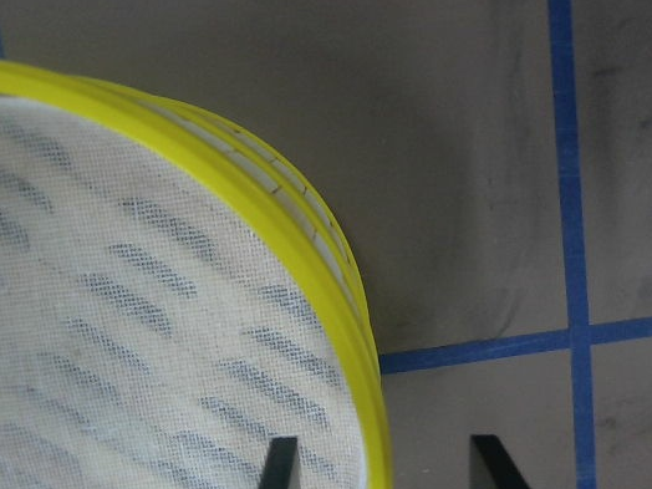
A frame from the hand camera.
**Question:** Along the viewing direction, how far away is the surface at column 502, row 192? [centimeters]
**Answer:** ~25.6 cm

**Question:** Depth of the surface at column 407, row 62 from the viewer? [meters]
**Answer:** ~0.246 m

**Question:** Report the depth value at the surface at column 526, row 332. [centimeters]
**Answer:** ~26.8 cm

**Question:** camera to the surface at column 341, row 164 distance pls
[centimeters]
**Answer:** ~25.4 cm

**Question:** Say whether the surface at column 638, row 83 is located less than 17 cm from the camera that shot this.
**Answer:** no

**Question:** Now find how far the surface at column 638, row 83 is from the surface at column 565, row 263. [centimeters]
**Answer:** ~8.5 cm

